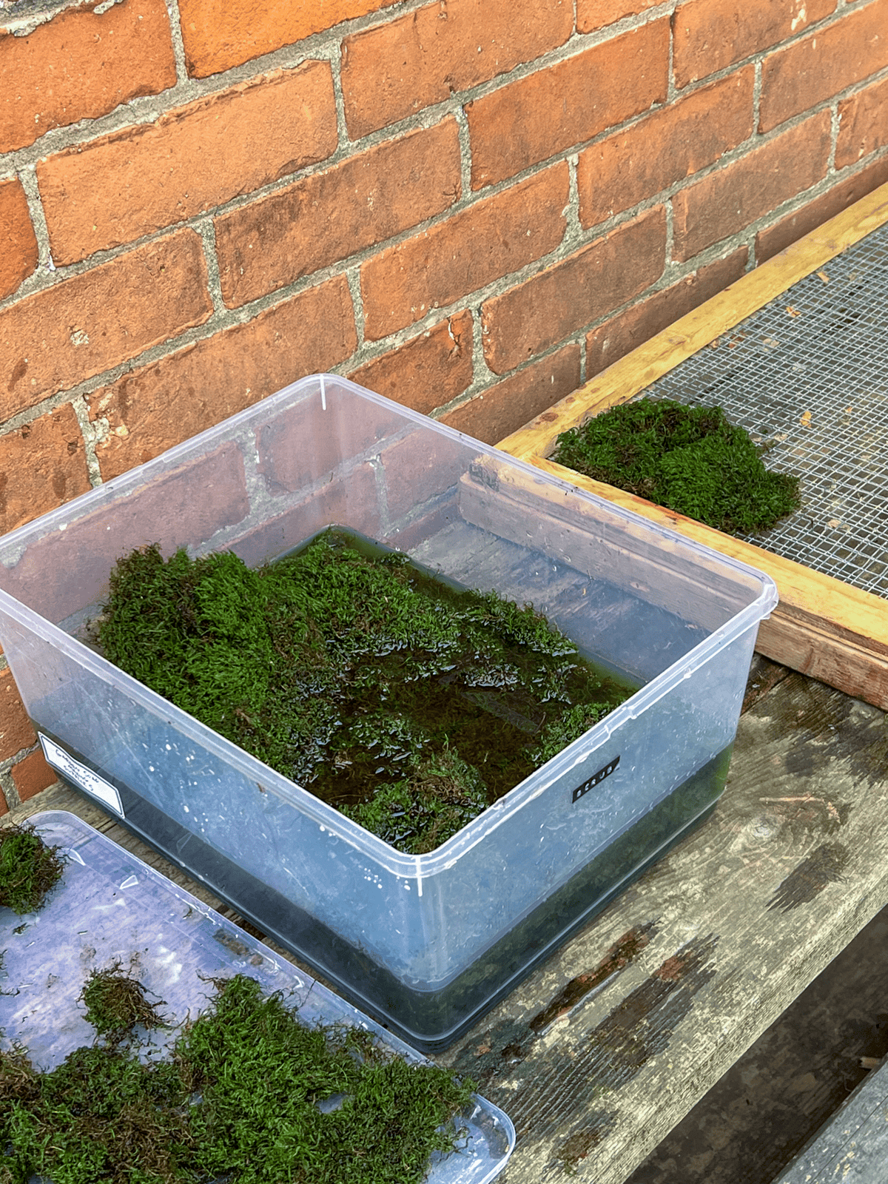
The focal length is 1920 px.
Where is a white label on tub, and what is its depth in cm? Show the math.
Pixel: (81, 775)
Edge pixels: (37, 733), (124, 816)
Size in the image = √((124 - 37)² + (816 - 733)²) = 120 px
Physical size ≈ 6.8 cm
Distance = focal length × physical size / size in the image = 1920 × 6.8 / 120 = 108.8 cm
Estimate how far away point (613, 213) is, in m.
1.387
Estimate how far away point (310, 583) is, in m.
1.124
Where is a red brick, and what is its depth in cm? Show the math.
Pixel: (186, 161)
Edge pixels: (46, 220), (333, 98)
Size in the image = √((333 - 46)² + (220 - 98)²) = 312 px
Physical size ≈ 17.6 cm
Distance = focal length × physical size / size in the image = 1920 × 17.6 / 312 = 108.3 cm
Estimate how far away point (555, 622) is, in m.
1.116
